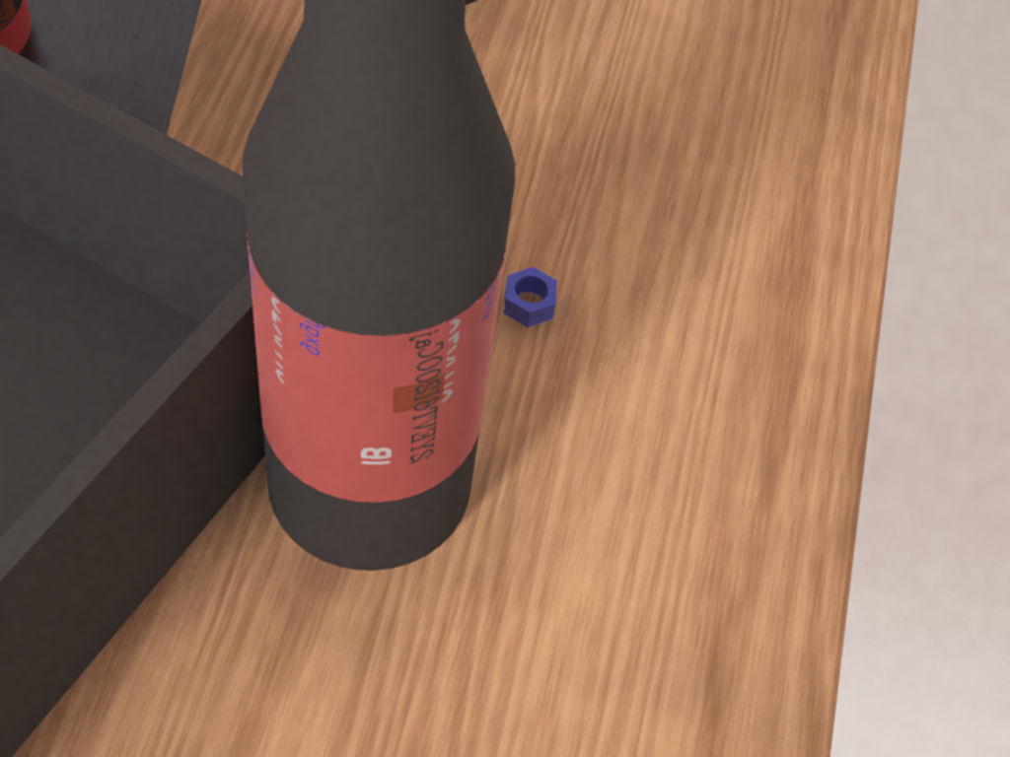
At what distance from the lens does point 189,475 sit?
40.2 centimetres

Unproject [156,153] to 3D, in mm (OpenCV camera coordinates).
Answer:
(-95, -61, 409)

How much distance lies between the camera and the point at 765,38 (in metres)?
0.567

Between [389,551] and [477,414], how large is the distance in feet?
0.173

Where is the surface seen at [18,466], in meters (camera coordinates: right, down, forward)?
(-0.140, 0.025, 0.433)

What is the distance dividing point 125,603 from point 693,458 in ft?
0.566

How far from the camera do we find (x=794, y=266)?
19.89 inches

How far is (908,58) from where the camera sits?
1.864 ft

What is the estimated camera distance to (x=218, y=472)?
0.419 metres

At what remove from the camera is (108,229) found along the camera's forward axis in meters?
0.455

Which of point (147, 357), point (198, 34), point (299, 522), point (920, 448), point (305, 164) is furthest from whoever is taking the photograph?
point (920, 448)

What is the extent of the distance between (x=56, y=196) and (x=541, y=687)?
0.682 ft

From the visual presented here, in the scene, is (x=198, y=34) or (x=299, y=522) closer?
(x=299, y=522)

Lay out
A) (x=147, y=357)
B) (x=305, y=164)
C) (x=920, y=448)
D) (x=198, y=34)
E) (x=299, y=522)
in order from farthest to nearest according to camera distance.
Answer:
1. (x=920, y=448)
2. (x=198, y=34)
3. (x=147, y=357)
4. (x=299, y=522)
5. (x=305, y=164)

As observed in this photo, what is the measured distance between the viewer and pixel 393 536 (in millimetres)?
413

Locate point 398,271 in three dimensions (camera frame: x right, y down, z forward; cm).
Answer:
(-2.2, -2.2, 31.5)

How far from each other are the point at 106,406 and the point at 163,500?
0.212 feet

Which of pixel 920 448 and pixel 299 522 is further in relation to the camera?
pixel 920 448

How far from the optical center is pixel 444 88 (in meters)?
0.295

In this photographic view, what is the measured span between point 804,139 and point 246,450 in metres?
0.237

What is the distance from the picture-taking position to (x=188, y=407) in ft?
1.246

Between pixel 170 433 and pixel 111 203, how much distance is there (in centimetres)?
9.8
